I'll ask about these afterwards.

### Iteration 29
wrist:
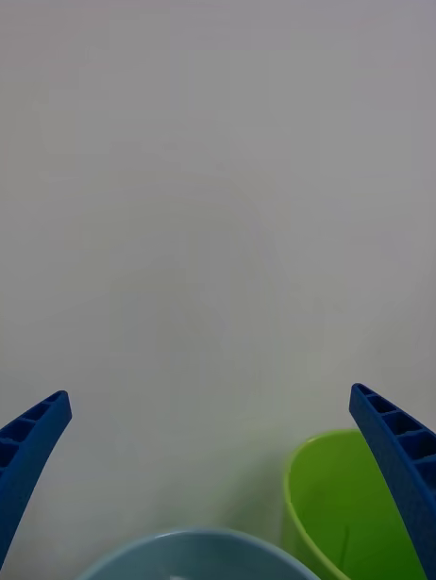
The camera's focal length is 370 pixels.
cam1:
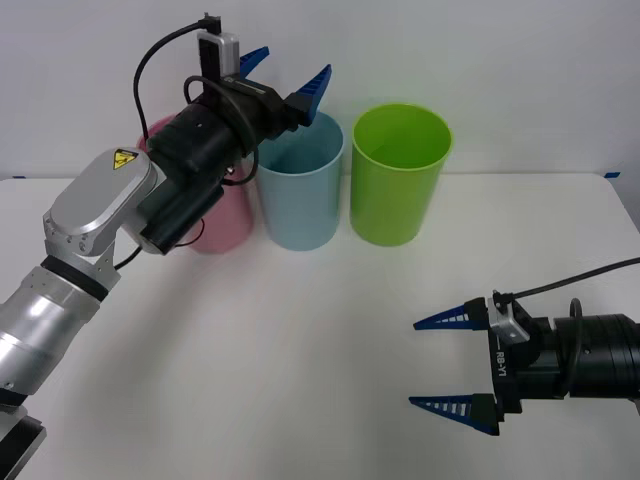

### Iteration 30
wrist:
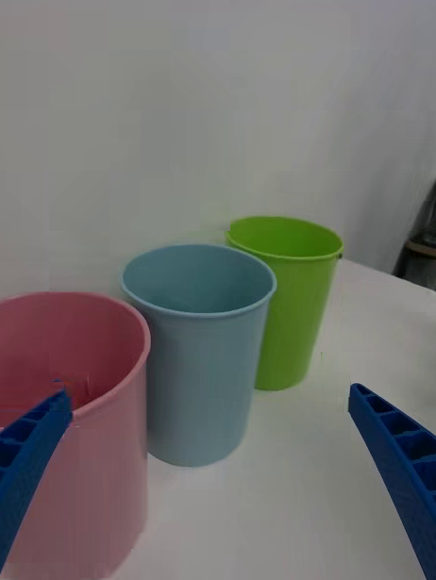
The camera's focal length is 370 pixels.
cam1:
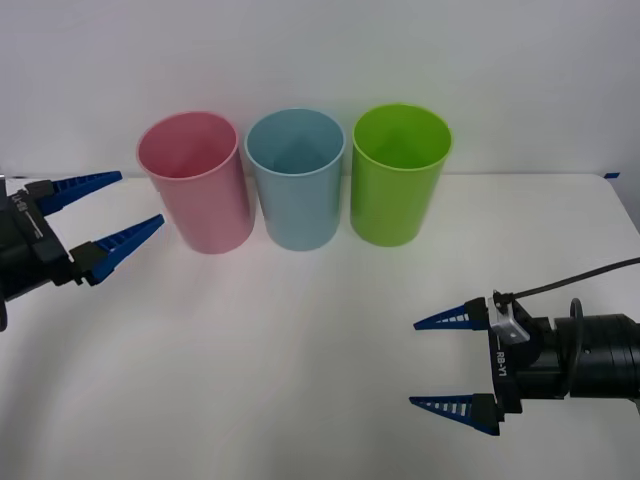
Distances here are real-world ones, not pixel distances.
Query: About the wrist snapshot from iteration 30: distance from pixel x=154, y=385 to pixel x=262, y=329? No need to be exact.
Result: About 0.13 m
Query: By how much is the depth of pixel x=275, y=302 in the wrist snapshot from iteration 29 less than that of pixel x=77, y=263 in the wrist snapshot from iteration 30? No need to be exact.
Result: 0.13 m
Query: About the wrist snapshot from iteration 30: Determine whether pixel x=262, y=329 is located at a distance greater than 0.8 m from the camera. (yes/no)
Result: No
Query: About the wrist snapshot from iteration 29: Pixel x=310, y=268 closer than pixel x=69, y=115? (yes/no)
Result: No
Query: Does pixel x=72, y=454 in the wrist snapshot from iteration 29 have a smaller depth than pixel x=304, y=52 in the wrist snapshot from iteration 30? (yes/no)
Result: Yes
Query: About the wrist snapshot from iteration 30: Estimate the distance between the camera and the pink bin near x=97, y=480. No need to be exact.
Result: About 0.27 m
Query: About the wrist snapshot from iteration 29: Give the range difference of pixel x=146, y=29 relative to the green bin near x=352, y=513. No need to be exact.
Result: About -0.12 m
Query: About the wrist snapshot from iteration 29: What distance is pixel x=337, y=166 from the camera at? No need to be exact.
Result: About 0.31 m
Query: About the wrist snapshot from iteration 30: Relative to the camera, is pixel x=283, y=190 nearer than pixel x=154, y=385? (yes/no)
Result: No
